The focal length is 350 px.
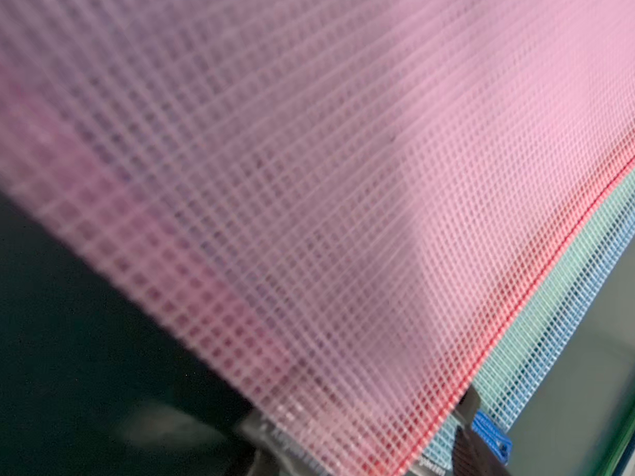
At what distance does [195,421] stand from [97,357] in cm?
2.5

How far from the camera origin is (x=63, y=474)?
7.0 centimetres

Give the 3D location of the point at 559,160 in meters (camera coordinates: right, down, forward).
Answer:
(0.081, -0.024, 0.106)

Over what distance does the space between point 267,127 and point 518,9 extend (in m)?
0.068

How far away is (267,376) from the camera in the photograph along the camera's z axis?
0.268 feet

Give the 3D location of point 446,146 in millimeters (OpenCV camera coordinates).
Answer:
(32, -21, 82)

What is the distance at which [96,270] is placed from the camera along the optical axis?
63 mm

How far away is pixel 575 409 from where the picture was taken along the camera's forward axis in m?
0.224

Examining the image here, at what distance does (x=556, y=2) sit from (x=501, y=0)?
2.3 centimetres

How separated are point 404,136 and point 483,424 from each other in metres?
0.115

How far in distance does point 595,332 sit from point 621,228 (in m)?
0.080

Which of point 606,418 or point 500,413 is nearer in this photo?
point 500,413

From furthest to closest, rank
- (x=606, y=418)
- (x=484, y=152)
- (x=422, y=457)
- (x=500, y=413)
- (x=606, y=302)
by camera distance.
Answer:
(x=606, y=418) → (x=606, y=302) → (x=500, y=413) → (x=422, y=457) → (x=484, y=152)

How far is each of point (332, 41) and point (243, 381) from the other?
6.8 cm

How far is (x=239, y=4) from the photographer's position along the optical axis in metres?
0.059

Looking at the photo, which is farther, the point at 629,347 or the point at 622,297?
the point at 629,347

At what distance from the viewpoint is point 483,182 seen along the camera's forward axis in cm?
9.2

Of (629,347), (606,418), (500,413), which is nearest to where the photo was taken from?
(500,413)

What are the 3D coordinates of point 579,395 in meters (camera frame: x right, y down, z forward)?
(0.188, 0.106, 0.219)

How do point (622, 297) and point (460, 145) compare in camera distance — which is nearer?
point (460, 145)

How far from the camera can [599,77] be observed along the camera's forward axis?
0.105 meters

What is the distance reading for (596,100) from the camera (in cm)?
10.8

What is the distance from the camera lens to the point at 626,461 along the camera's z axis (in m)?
0.375
